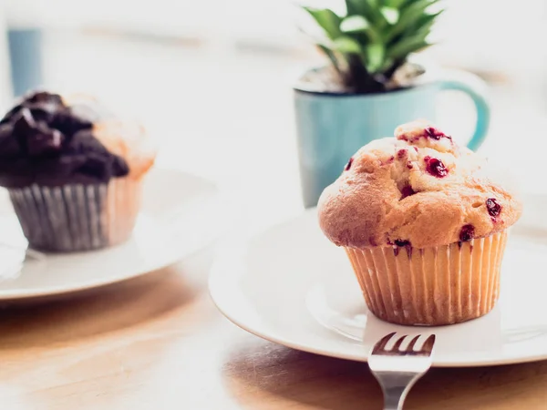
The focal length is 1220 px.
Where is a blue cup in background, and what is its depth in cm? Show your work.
Location: (367, 124)
Edge pixels: (298, 148), (486, 86)
Span in the image = √((486 − 298)² + (148 − 86)²) = 198 px
Physical span ≈ 11.0 cm
Depth = focal length × physical span / span in the image = 1220 × 11.0 / 198 = 67.8 cm
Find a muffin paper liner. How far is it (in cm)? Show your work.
Location: (431, 281)
Edge pixels: (360, 284), (499, 275)
Span in the image = √((499 − 360)² + (284 − 275)²) = 139 px
Physical span ≈ 6.2 cm
Depth = focal length × physical span / span in the image = 1220 × 6.2 / 139 = 54.4 cm
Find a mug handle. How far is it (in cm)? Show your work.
Location: (477, 97)
Edge pixels: (459, 70), (485, 138)
Span in the image = √((485 − 459)² + (138 − 70)²) = 73 px
Physical span ≈ 4.1 cm
Depth = focal length × physical span / span in the image = 1220 × 4.1 / 73 = 68.5 cm
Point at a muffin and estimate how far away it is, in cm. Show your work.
Location: (421, 226)
Edge pixels: (376, 140), (467, 319)
Span in the image = √((467 − 376)² + (319 − 140)²) = 201 px
Physical span ≈ 8.9 cm
Depth = focal length × physical span / span in the image = 1220 × 8.9 / 201 = 54.0 cm
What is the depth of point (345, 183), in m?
0.55
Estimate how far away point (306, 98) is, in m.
0.68
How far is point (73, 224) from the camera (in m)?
0.67
